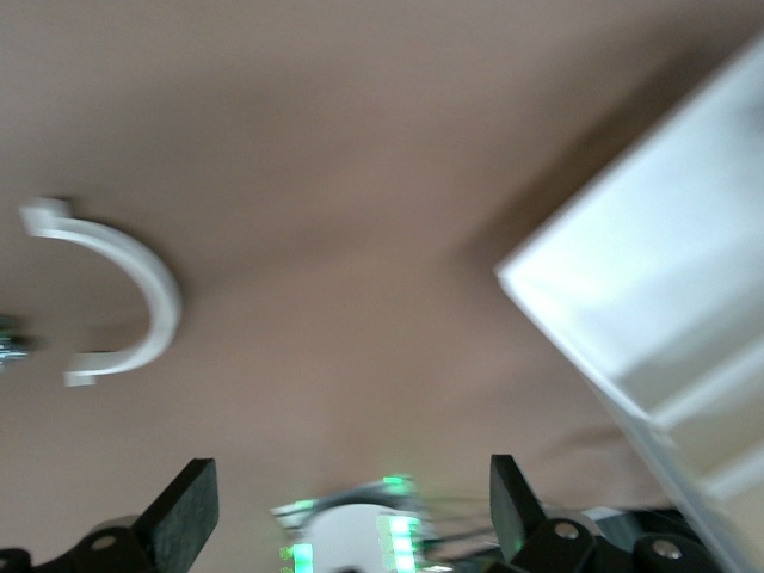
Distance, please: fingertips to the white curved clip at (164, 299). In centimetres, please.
Approx. 32.8 centimetres.

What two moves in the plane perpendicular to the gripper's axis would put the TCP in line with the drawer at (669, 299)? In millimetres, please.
Right: 301 millimetres and up: 27 millimetres.

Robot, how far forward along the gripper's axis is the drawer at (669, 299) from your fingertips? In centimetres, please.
Approx. 31.2 centimetres.

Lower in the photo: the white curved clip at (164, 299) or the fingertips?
The fingertips.

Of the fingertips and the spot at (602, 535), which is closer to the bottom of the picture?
The spot at (602, 535).

